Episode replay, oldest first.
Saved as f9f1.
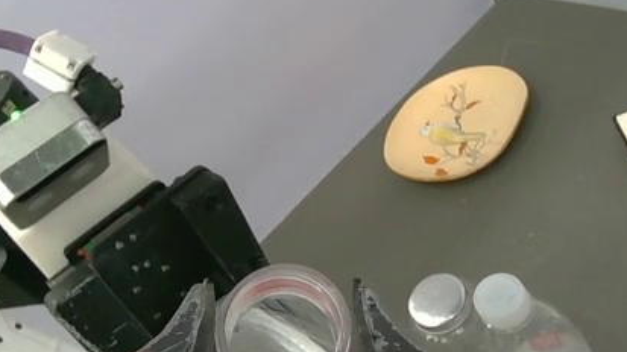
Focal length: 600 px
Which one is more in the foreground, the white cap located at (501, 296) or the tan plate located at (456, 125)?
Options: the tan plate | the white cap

the white cap

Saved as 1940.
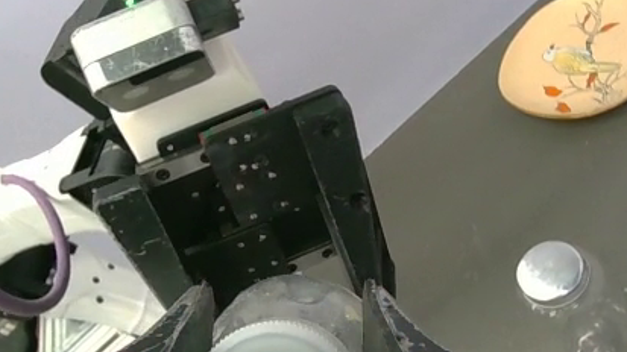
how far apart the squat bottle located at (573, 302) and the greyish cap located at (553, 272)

2.7 centimeters

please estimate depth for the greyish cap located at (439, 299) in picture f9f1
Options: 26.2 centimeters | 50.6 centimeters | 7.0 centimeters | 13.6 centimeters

50.6 centimeters

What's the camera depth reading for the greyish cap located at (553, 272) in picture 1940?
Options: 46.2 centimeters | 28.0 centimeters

46.2 centimeters

